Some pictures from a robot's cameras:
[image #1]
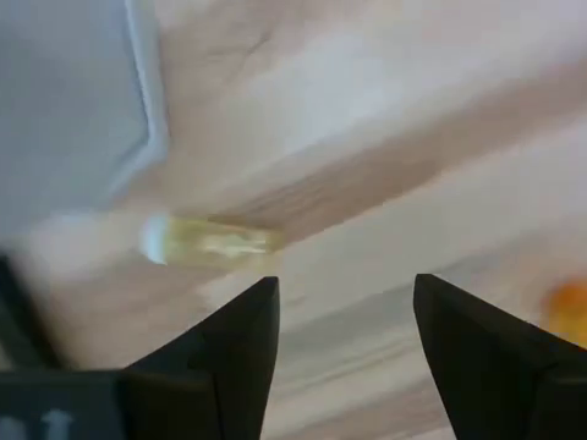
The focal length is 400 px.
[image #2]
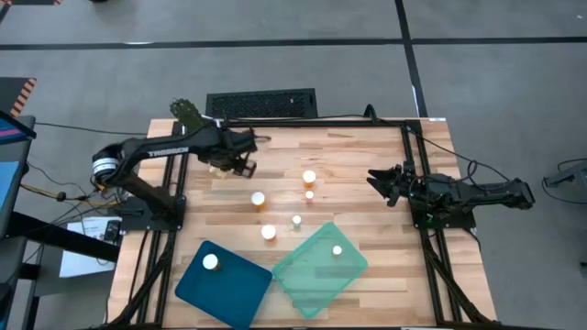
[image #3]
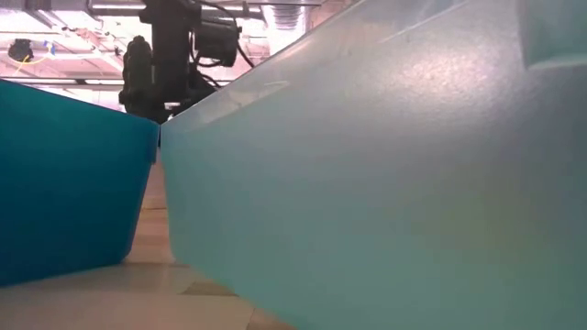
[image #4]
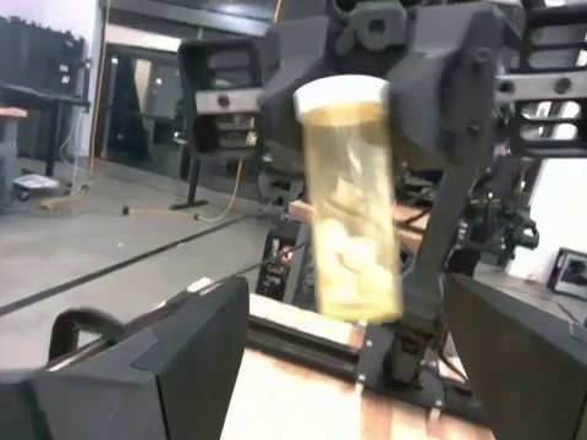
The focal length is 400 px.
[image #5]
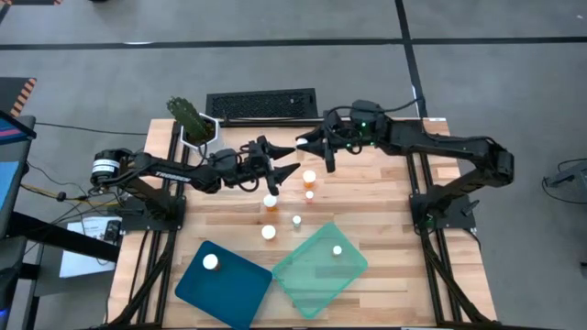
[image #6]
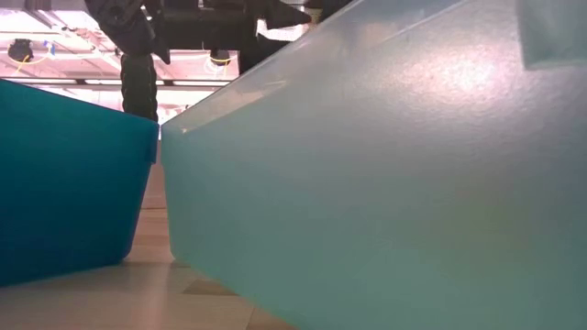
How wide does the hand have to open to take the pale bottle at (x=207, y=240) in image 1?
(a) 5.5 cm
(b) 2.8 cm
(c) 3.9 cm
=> (b)
